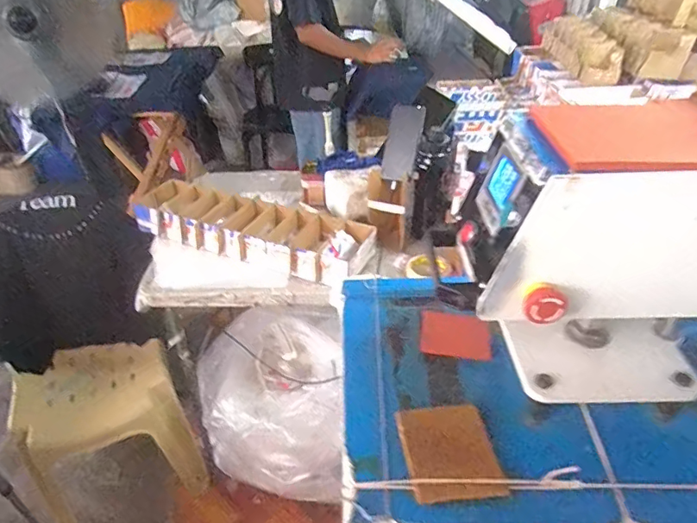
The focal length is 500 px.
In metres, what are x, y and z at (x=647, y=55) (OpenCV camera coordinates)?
(0.683, -0.472, 1.179)

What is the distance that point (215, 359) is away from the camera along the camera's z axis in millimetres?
1361

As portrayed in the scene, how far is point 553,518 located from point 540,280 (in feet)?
0.84

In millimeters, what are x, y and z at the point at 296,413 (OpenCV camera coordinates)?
(-133, 383, 1251)

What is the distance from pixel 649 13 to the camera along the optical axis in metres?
1.27

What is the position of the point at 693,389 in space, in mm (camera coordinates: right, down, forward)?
(378, 141, 569)

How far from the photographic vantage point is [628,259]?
470 millimetres

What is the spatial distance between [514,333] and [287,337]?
98.9 cm

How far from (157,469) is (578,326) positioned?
1516mm

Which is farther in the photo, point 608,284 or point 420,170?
point 420,170

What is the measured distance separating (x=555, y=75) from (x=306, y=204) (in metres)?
0.71

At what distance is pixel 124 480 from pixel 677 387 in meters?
1.69

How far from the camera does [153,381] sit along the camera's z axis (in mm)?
1373

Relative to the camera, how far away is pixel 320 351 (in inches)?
59.34

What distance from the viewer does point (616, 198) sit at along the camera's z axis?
0.43m

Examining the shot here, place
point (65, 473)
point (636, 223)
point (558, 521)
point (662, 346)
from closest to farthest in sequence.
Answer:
point (636, 223) < point (558, 521) < point (662, 346) < point (65, 473)

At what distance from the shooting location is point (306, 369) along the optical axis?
142.9cm

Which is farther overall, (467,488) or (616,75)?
(616,75)

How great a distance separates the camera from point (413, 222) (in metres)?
1.23

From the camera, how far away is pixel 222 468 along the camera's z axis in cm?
157.1

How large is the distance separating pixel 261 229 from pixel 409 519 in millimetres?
826

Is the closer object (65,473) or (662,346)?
(662,346)

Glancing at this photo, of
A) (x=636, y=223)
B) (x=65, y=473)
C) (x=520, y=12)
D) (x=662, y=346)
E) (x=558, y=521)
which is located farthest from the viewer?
(x=520, y=12)
